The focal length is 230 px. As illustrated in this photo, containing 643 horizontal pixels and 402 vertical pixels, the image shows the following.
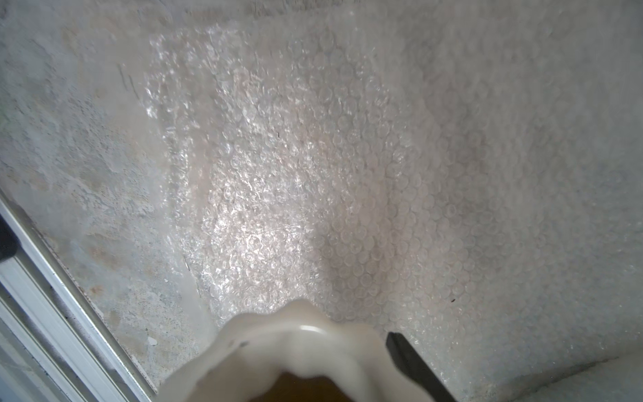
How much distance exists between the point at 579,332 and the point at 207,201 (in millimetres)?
356

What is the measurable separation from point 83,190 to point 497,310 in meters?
0.348

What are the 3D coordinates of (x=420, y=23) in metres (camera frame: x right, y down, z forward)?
(0.067, -0.113, 0.163)

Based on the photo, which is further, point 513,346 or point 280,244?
point 513,346

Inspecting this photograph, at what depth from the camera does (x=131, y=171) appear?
0.525 feet

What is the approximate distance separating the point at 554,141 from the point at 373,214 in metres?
0.153

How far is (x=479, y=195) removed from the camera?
0.189 meters

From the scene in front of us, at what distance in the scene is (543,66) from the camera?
0.177m

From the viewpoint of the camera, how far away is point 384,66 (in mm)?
165

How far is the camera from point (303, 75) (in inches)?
6.35

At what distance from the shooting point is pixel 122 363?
182 millimetres

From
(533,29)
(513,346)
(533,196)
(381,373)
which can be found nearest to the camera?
(381,373)

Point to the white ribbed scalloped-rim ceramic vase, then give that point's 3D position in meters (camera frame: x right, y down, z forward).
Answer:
(286, 354), at (-0.010, 0.040, 0.062)

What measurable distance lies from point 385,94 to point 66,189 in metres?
0.234

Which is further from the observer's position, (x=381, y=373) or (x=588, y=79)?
(x=588, y=79)

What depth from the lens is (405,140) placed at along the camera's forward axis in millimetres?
176

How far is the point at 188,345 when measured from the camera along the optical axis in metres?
0.187

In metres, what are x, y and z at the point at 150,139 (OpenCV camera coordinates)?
(-0.119, -0.039, 0.158)
